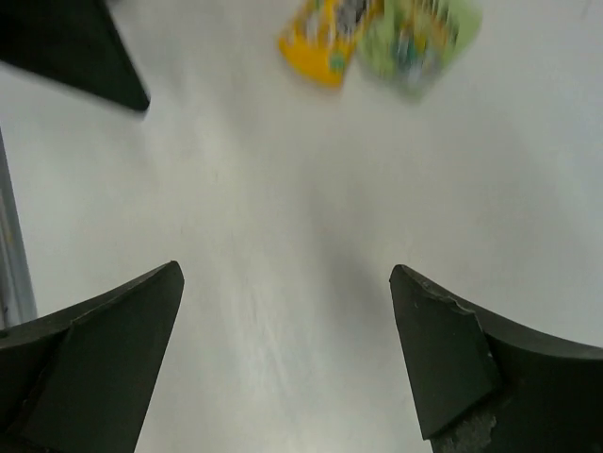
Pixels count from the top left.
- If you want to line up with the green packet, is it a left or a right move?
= right
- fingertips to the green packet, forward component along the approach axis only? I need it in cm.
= 23.2
